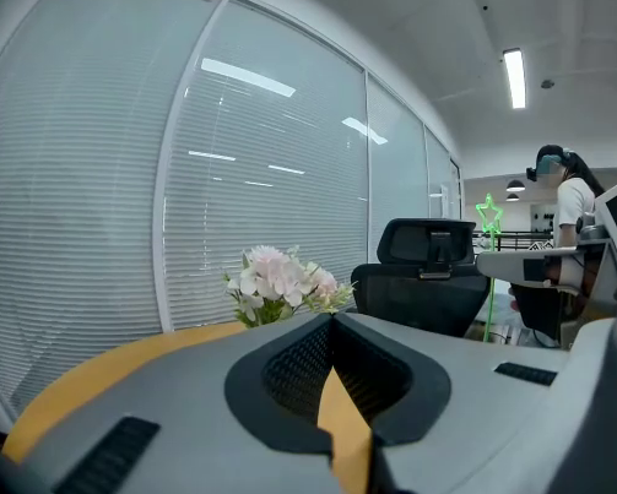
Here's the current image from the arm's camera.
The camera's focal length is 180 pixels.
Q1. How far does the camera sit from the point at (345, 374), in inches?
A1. about 3.9 in

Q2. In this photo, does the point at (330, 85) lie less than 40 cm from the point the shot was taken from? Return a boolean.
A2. false

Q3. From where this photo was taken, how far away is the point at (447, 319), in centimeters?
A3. about 55.4 cm

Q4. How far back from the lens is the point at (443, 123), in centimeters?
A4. about 217.7 cm

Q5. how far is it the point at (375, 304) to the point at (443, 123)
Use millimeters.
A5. about 3395 mm

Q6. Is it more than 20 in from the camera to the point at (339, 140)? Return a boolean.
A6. true

